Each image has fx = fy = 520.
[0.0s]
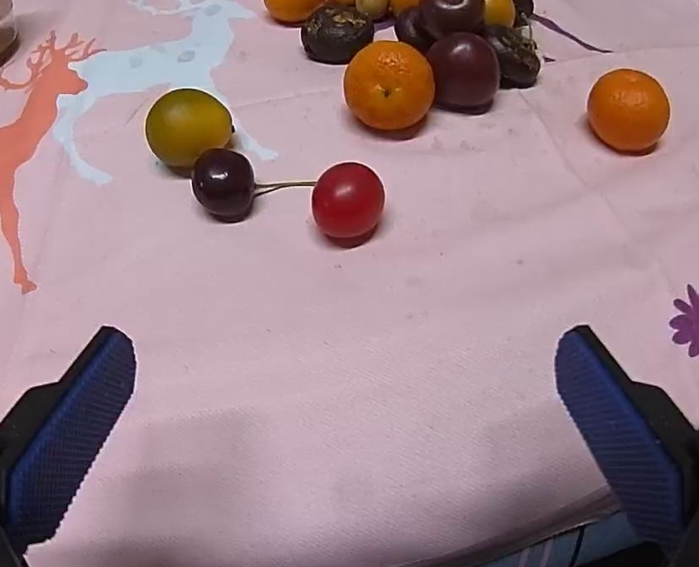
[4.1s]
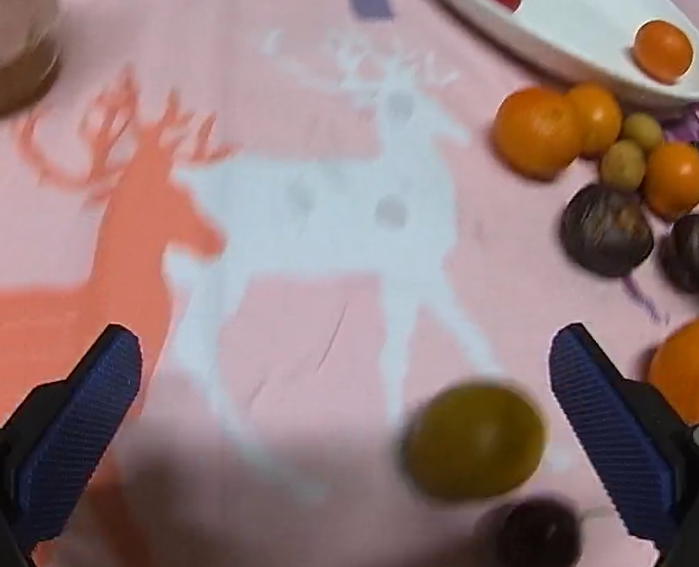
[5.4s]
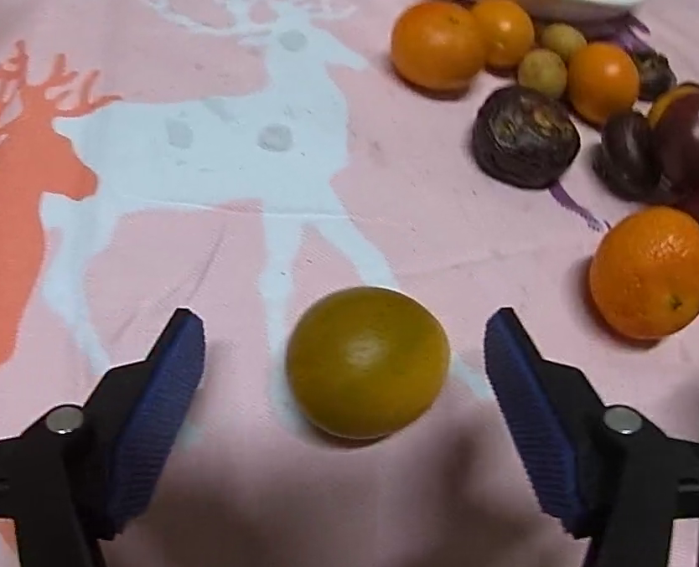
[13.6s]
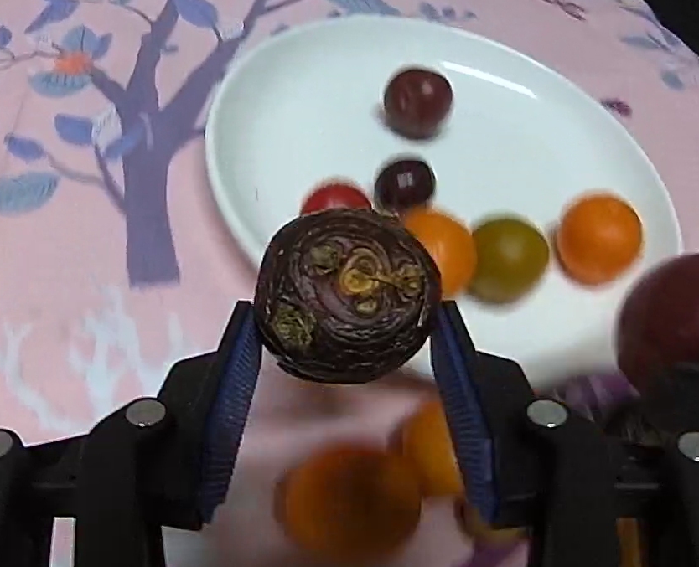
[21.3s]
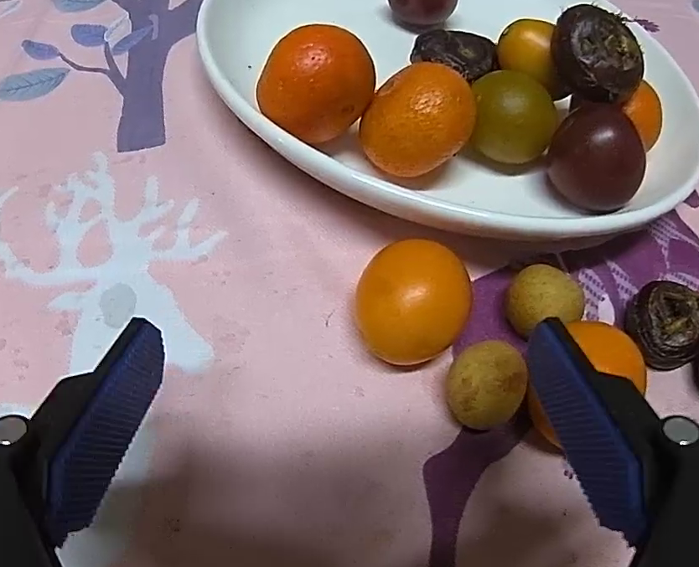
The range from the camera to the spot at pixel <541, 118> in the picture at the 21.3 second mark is 18.0 cm.
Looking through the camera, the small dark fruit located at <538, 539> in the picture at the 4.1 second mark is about 12.8 cm away.
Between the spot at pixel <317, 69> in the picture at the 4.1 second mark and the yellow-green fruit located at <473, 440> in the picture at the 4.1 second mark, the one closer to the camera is the yellow-green fruit located at <473, 440> in the picture at the 4.1 second mark.
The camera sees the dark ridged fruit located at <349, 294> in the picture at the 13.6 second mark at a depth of 11.1 cm.
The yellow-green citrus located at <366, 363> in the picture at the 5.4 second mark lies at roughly 11.3 cm from the camera.
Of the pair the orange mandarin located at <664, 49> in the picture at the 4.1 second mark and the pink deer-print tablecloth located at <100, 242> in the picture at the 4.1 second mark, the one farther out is the orange mandarin.
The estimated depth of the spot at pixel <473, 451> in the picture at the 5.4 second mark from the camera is 13.6 cm.
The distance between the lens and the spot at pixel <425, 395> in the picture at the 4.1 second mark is 16.7 cm.
